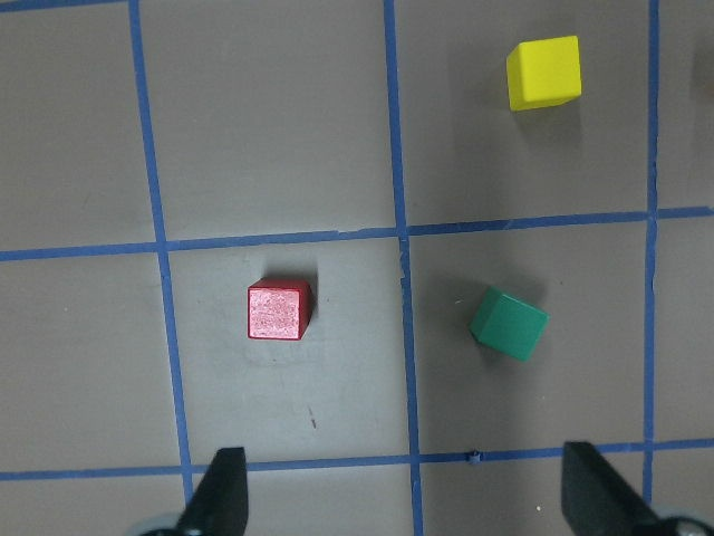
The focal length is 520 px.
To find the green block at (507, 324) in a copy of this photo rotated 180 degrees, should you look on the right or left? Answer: Left.
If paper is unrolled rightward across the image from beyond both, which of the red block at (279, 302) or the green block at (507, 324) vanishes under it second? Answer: The green block.
